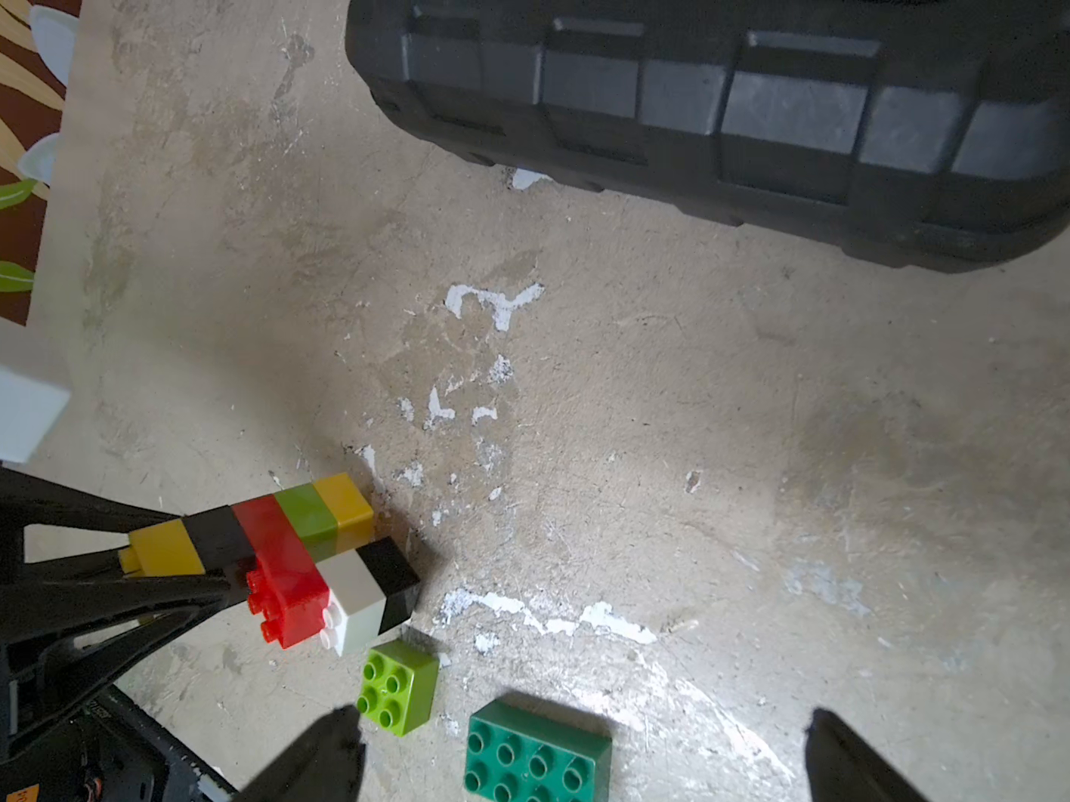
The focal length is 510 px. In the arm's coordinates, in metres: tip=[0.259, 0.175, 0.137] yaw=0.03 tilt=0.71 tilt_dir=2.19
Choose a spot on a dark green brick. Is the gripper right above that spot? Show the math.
Dark green brick: at (538, 766)
Spot straight below the gripper: (709, 615)
Offset right in the picture: about -0.070 m
Offset up in the picture: about -0.061 m
Picture right, in the arm's axes = (cos(yaw), sin(yaw)) = (cos(0.03), sin(0.03)) = (1.000, 0.030)
Picture up, in the arm's axes = (-sin(yaw), cos(yaw)) = (-0.030, 1.000)
Move = offset right * picture right + offset up * picture up = -0.070 * (1.000, 0.030) + (-0.061) * (-0.030, 1.000) = (-0.068, -0.063) m
New position = tip + move = (0.259, 0.175) + (-0.068, -0.063) = (0.191, 0.112) m
Distance to move = sqrt((-0.068)^2 + (-0.063)^2) = 0.093 m
Lined up (within 0.02 m)? 0.093 >= 0.02, so no
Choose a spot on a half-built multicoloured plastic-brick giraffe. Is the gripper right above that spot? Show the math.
Half-built multicoloured plastic-brick giraffe: at (331, 583)
Spot straight below the gripper: (709, 615)
Offset right in the picture: about -0.164 m
Offset up in the picture: about 0.008 m
Picture right, in the arm's axes = (cos(yaw), sin(yaw)) = (cos(0.03), sin(0.03)) = (1.000, 0.030)
Picture up, in the arm's axes = (-sin(yaw), cos(yaw)) = (-0.030, 1.000)
Move = offset right * picture right + offset up * picture up = -0.164 * (1.000, 0.030) + 0.008 * (-0.030, 1.000) = (-0.164, 0.003) m
New position = tip + move = (0.259, 0.175) + (-0.164, 0.003) = (0.095, 0.178) m
Distance to move = sqrt((-0.164)^2 + 0.003^2) = 0.164 m
Lined up (within 0.02 m)? 0.164 >= 0.02, so no
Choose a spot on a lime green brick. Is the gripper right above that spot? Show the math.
Lime green brick: at (397, 696)
Spot straight below the gripper: (709, 615)
Offset right in the picture: about -0.149 m
Offset up in the picture: about -0.047 m
Picture right, in the arm's axes = (cos(yaw), sin(yaw)) = (cos(0.03), sin(0.03)) = (1.000, 0.030)
Picture up, in the arm's axes = (-sin(yaw), cos(yaw)) = (-0.030, 1.000)
Move = offset right * picture right + offset up * picture up = -0.149 * (1.000, 0.030) + (-0.047) * (-0.030, 1.000) = (-0.148, -0.051) m
New position = tip + move = (0.259, 0.175) + (-0.148, -0.051) = (0.111, 0.124) m
Distance to move = sqrt((-0.148)^2 + (-0.051)^2) = 0.157 m
Lined up (within 0.02 m)? 0.157 >= 0.02, so no
